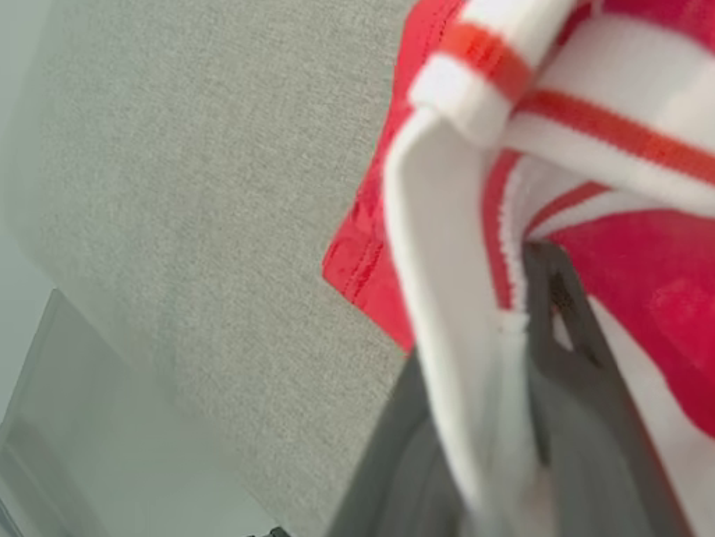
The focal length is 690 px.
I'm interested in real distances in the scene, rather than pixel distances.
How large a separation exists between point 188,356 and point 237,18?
0.529 ft

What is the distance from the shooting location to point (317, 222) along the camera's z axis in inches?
11.01

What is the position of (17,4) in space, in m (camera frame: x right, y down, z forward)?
(-0.268, -0.211, 0.578)

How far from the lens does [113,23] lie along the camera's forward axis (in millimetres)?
423

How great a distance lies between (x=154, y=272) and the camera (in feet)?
1.207

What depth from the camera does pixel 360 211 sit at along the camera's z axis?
0.257 metres

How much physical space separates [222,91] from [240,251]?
80 mm

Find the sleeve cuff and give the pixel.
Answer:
(664,78)

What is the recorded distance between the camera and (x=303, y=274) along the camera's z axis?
11.14 inches

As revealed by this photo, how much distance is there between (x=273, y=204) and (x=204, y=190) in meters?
0.054

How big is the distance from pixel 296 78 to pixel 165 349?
0.151 metres

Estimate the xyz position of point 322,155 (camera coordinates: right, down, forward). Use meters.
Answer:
(-0.014, -0.046, 0.281)

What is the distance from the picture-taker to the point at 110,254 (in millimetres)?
401

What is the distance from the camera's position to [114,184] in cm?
39.9

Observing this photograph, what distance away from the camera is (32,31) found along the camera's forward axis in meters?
0.557
